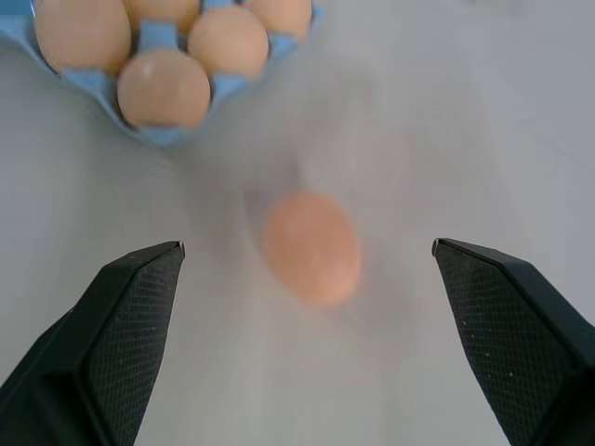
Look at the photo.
Can you estimate how wide the tan egg at (164, 88) actually is?
Options: 0.041 meters | 0.029 meters | 0.058 meters
0.041 meters

What's the z-distance of the tan egg at (164, 88) from the camera?
Options: 0.166 meters | 0.099 meters
0.166 meters

